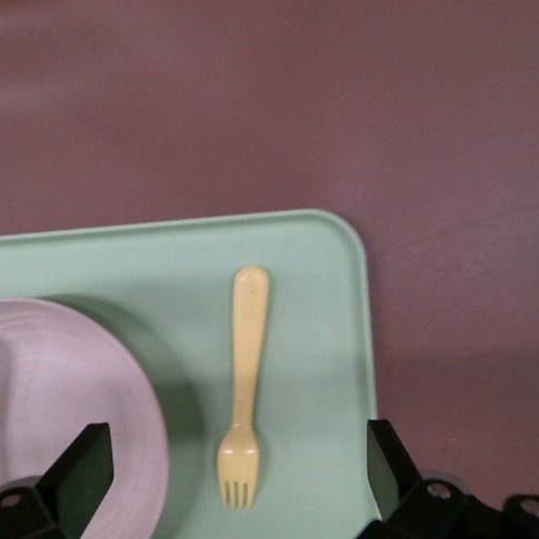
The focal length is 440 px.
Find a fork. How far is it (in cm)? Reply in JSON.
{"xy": [246, 376], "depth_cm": 28.2}
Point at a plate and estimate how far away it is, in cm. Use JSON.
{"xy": [65, 393], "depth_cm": 28.8}
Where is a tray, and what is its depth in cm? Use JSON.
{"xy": [133, 253], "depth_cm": 29.1}
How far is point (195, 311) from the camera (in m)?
0.287
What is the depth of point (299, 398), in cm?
28.1
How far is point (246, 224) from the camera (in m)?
0.285
